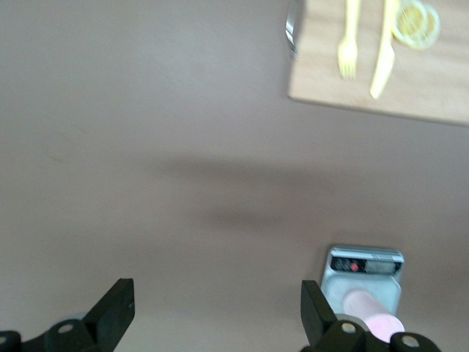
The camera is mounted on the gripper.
Pointing the fingers straight at the pink cup calls for a shift of 0.22 m to the right and 0.18 m down.
